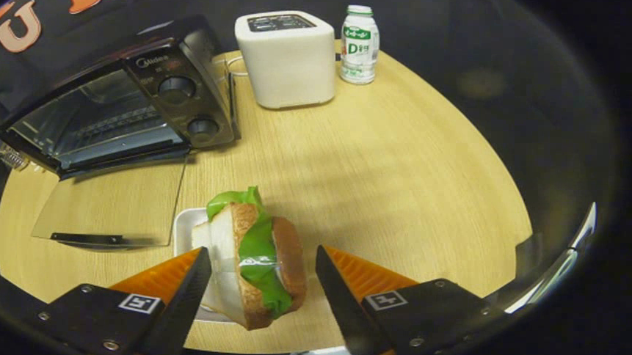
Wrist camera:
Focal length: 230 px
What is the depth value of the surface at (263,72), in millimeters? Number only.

288

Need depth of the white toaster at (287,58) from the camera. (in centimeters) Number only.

27.9

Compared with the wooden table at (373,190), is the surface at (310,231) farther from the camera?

No.

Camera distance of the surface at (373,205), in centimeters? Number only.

28.3

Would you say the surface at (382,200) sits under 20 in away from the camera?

Yes.

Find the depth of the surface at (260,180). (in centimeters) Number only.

28.1

